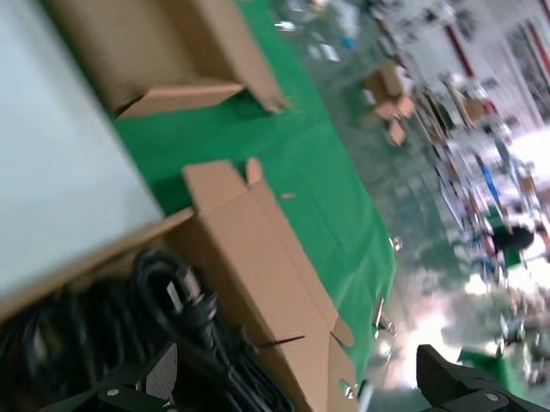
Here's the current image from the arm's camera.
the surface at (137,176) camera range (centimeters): 31.0
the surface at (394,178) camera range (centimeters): 379.0
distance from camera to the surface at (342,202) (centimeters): 67.7
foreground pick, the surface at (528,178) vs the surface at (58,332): surface at (58,332)
